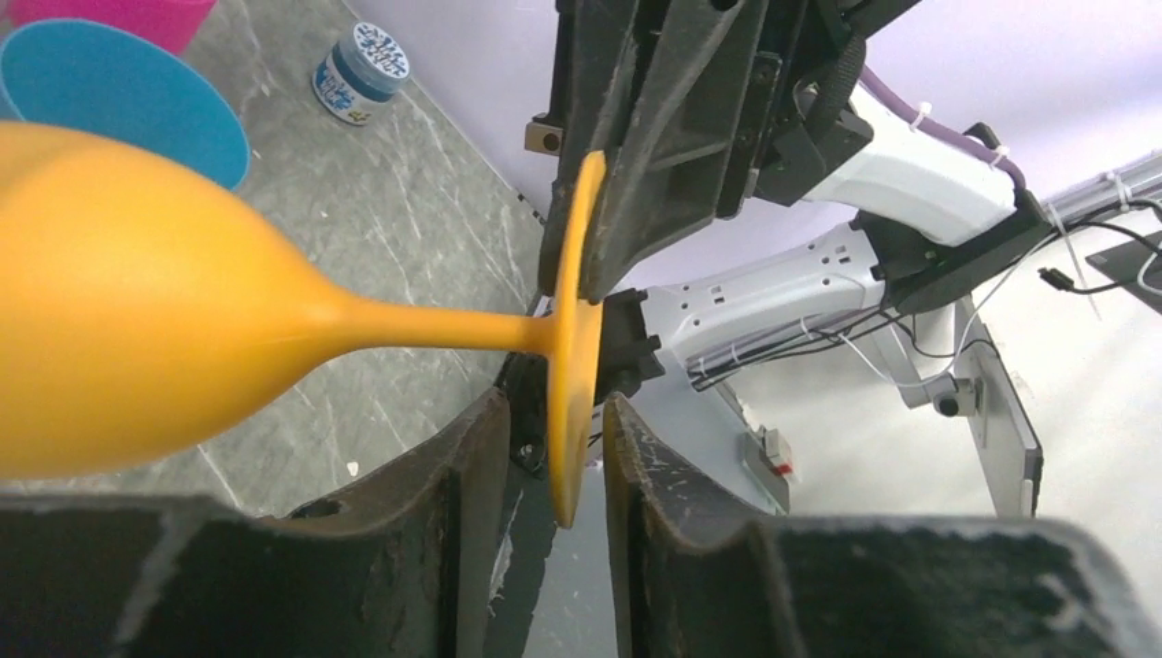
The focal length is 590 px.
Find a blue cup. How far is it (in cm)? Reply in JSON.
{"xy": [91, 81], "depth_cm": 25.2}
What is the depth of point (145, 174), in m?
0.112
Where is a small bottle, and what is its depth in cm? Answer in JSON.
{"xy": [361, 74], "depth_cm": 52.2}
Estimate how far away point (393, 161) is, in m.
0.591
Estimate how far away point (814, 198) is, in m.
0.351
